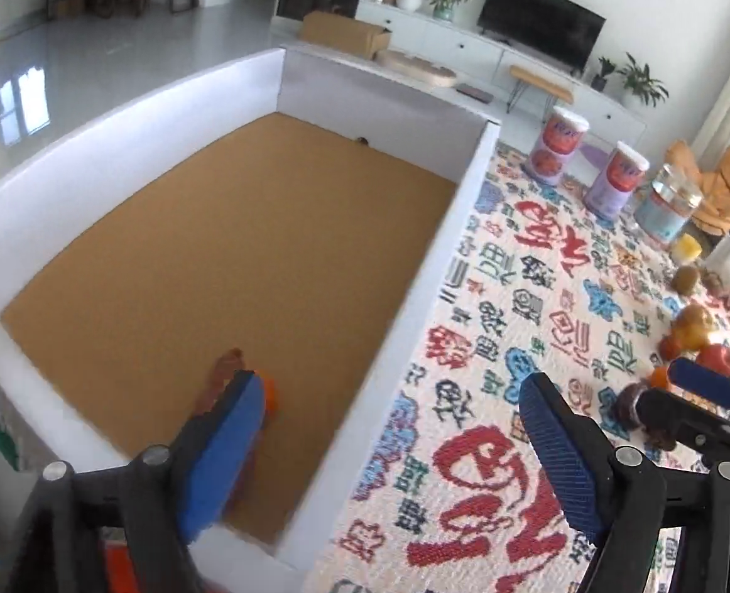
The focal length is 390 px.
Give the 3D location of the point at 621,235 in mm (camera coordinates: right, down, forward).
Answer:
(408, -93, 517)

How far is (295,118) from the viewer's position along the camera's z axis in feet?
1.648

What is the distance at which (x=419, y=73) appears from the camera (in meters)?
2.310

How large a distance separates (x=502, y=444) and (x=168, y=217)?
351mm

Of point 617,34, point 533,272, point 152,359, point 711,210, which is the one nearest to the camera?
point 152,359

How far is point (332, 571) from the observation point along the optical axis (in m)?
0.188

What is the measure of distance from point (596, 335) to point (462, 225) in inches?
9.02

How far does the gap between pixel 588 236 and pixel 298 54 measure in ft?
1.580

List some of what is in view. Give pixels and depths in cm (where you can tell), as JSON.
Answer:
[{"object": "glass jar", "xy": [668, 209]}, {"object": "shallow white-walled box", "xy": [445, 247], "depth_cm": 23.6}]

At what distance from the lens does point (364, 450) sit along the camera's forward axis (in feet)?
0.480

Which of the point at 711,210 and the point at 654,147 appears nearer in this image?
the point at 711,210

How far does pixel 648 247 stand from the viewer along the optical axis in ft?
1.719

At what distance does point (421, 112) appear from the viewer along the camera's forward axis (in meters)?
0.433

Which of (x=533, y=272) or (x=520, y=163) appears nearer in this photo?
(x=533, y=272)

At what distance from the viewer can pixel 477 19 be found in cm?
227.3

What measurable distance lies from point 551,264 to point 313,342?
0.299 meters

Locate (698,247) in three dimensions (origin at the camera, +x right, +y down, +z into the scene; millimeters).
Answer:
(584, -77, 492)

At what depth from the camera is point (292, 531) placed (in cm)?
12.0
